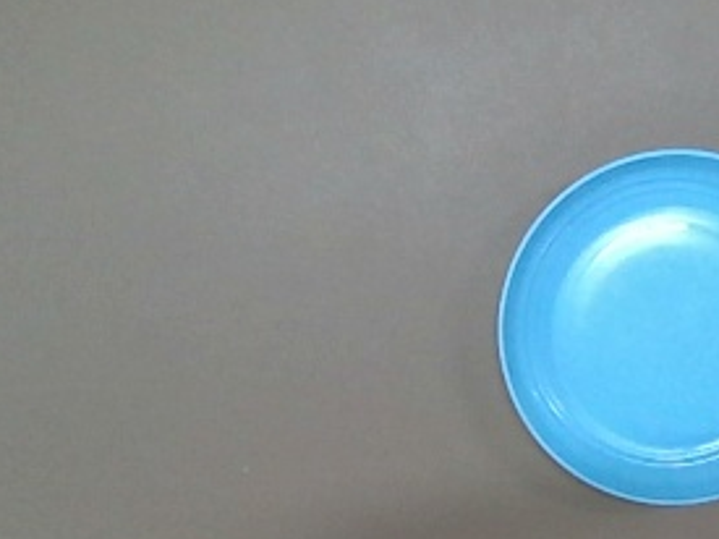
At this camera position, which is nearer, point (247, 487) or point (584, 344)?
point (584, 344)

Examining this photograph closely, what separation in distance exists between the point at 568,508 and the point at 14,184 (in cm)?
36.8

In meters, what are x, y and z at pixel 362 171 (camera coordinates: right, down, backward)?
(0.004, -0.054, -0.593)

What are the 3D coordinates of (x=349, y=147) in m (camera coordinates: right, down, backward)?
(-0.003, -0.067, -0.594)

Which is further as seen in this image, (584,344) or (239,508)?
(239,508)

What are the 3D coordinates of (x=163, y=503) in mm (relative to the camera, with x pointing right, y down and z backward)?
(-115, 140, -618)

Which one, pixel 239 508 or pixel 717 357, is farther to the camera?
pixel 239 508

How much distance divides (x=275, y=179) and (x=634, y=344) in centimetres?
22.3

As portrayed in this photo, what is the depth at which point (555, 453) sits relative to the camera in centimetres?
55.6

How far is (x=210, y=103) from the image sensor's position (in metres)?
0.607

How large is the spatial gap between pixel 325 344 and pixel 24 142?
20.2 cm

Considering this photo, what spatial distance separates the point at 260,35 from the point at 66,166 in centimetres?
13.3

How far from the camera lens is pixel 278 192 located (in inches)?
23.66

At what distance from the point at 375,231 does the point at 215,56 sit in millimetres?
129

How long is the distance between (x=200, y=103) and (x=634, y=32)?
24.5cm

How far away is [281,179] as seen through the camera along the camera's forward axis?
601mm

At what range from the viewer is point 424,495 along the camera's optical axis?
1.937 feet

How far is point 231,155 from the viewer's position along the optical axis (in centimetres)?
60.5

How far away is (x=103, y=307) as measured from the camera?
0.621 meters

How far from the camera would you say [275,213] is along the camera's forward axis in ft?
1.974

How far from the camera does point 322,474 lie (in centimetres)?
60.1
